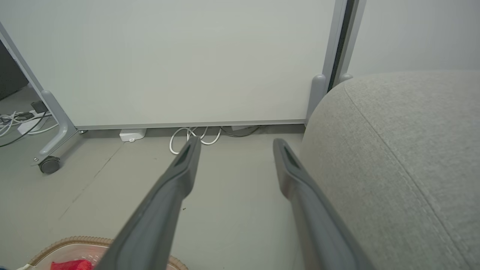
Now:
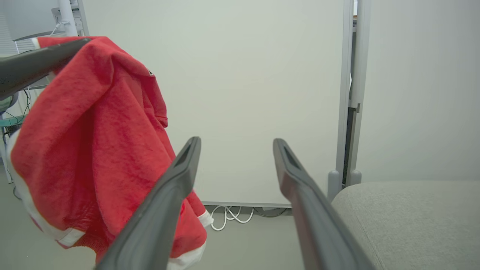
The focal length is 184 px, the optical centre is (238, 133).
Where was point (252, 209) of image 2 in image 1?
[220, 129]
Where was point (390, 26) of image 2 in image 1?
out of view
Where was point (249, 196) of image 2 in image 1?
[213, 114]
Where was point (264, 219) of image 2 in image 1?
[233, 139]
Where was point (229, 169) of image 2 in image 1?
[183, 79]
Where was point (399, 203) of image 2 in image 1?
[435, 90]
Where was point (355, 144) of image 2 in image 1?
[353, 34]
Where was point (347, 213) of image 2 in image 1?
[344, 112]
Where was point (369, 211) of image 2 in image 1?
[385, 104]
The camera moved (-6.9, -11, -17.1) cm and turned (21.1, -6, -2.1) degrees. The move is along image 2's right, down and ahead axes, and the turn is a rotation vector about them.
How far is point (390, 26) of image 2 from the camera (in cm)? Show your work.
Match in image 1: out of view, so can't triangulate
Depth ≈ 54.4 cm
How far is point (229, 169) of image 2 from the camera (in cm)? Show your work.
Match in image 1: (183, 79)
Lens distortion: small
Corrected for the turn = (183, 79) rotated by (-21.1, 6, 2.1) degrees = (206, 147)
Shift in x = 206 − 229 = -23 px
Pixels from centre = 206 − 238 = -32 px
Depth = (focal length × move right − pixels from centre × move ahead) / shift = (184 × (-6.9) − (-32) × (-17.1)) / (-23) = (-1269.6 − 547.2) / (-23) = -1816.8 / (-23) = 79.0 cm
